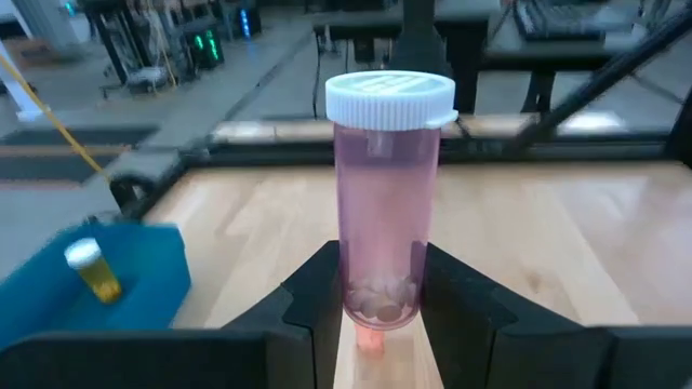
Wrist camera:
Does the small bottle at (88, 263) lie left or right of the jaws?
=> That's left.
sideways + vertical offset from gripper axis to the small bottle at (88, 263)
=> Go 24.9 centimeters left and 10.9 centimeters down.
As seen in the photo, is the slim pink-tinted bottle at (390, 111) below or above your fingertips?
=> In the photo, the slim pink-tinted bottle at (390, 111) is above the fingertips.
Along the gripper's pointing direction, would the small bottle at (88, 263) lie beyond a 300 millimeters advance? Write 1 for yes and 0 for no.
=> 0
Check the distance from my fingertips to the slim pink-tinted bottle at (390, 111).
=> 5.8 centimeters, roughly.
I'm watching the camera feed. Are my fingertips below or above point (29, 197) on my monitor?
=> In the image, the fingertips are below point (29, 197).
